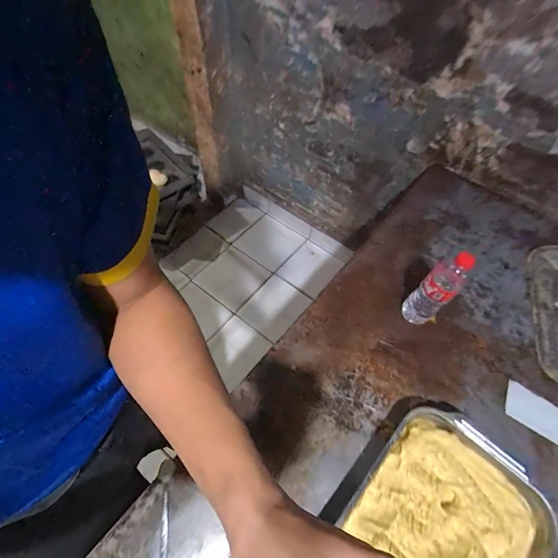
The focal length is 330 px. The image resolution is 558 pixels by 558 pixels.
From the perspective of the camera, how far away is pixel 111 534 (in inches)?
21.42

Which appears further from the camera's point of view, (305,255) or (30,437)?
(305,255)

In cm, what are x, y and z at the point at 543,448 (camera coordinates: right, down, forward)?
(51.7, 33.1, 64.6)

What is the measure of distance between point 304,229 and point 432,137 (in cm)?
90.1

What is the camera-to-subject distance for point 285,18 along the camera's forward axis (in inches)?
47.51

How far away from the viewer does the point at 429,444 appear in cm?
59.9

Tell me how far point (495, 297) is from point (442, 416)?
0.405m

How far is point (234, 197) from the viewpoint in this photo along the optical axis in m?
2.022

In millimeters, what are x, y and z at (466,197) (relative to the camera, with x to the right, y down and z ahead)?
(685, -296, 1209)

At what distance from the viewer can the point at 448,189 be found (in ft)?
4.083

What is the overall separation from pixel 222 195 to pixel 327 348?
152.5 cm

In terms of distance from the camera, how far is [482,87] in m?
0.987

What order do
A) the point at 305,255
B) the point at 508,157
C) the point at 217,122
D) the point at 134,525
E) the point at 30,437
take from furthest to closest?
the point at 305,255 → the point at 217,122 → the point at 508,157 → the point at 134,525 → the point at 30,437

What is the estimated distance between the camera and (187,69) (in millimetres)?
1551

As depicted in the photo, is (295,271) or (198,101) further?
(295,271)

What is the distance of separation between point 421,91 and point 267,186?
1004 mm

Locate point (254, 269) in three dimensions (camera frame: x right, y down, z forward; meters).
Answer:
(-0.138, -0.050, 1.830)

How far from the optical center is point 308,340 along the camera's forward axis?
748mm

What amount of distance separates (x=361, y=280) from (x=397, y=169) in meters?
0.702

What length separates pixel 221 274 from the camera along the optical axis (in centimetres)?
181.9

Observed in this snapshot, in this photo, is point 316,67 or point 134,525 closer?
point 134,525

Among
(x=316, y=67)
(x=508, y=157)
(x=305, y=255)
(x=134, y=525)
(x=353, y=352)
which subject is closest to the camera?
(x=134, y=525)

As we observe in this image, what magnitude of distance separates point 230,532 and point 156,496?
1.485 feet
